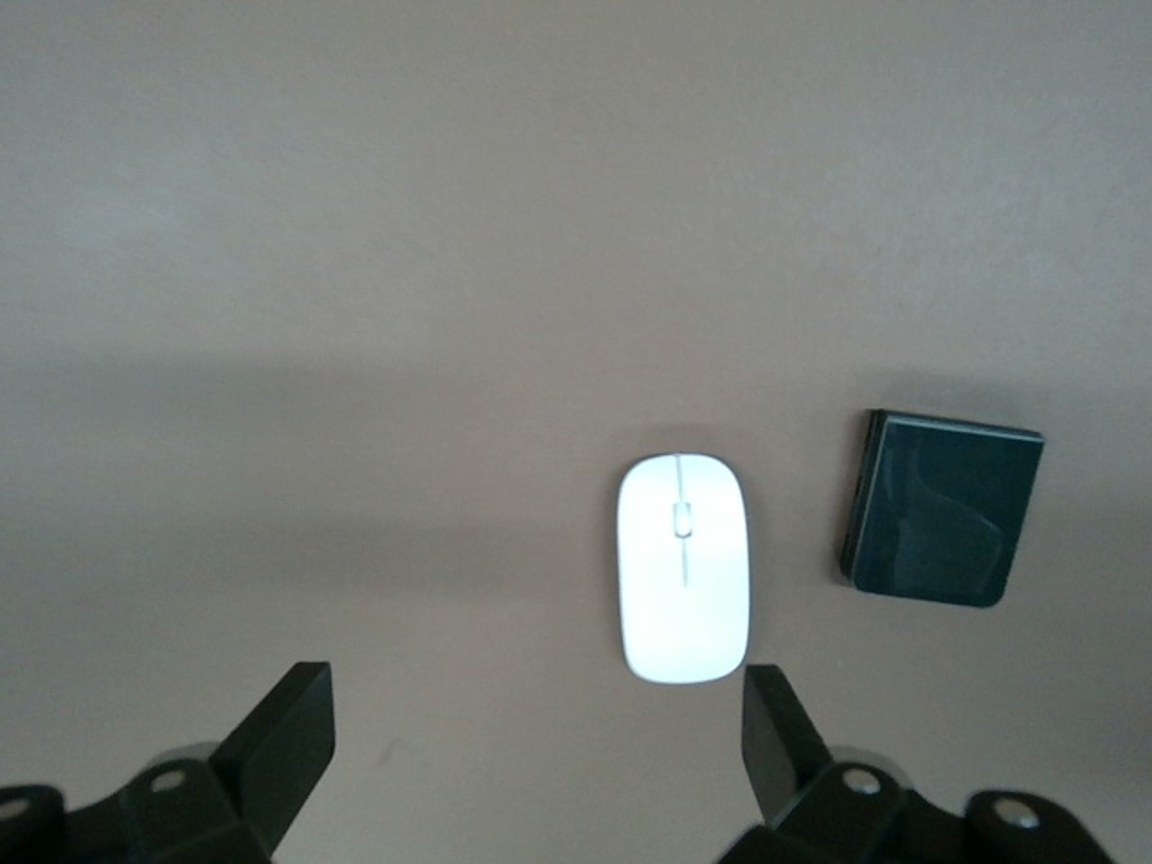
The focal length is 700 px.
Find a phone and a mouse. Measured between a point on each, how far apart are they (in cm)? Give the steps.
Phone: pixel (940, 508), depth: about 31.6 cm
Mouse: pixel (683, 569), depth: about 31.3 cm
Gap in the image plane: about 12.1 cm
Depth gap = 31.6 - 31.3 = 0.3 cm
Straight-line distance = sqrt(gap in the image plane^2 + depth gap^2) = sqrt(12.1^2 + 0.3^2) = 12.1 cm
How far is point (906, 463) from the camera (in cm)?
31.2
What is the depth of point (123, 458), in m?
0.334
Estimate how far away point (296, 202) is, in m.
0.309
